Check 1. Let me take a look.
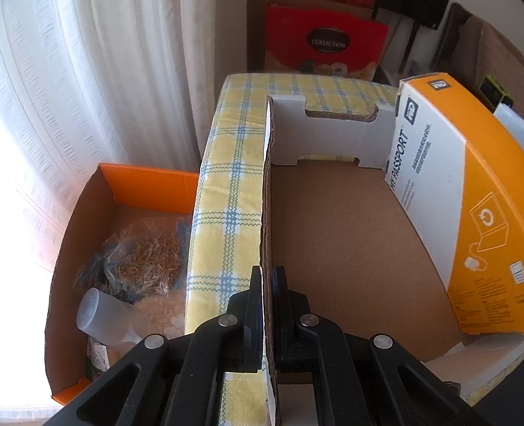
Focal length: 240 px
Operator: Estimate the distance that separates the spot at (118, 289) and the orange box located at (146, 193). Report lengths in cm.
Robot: 12.9
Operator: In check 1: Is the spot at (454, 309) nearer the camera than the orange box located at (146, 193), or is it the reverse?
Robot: spot at (454, 309)
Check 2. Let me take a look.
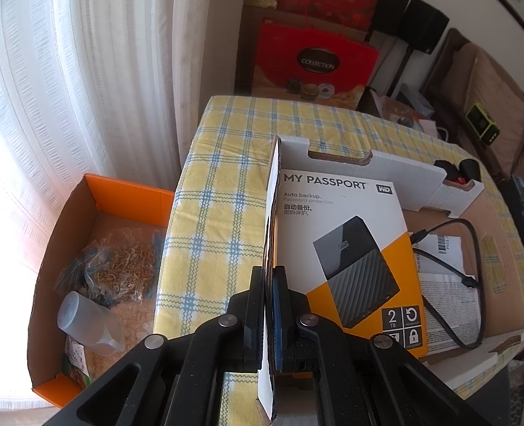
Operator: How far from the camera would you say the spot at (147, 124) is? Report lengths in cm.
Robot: 32.2
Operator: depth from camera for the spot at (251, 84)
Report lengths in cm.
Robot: 61.1
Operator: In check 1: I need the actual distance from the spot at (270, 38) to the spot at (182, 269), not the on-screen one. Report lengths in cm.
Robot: 55.1
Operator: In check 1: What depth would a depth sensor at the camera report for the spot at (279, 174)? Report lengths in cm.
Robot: 18.2
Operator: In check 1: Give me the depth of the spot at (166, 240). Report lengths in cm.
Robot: 29.6
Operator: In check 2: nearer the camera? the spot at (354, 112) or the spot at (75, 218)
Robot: spot at (75, 218)
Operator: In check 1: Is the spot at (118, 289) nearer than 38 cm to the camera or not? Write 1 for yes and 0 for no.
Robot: 1
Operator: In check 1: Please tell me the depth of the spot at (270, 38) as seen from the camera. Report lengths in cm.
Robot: 47.2
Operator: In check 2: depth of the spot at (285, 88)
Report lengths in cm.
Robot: 59.3
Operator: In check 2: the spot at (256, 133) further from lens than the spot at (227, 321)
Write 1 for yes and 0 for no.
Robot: 1
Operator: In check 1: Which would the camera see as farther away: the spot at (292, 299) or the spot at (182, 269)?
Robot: spot at (182, 269)
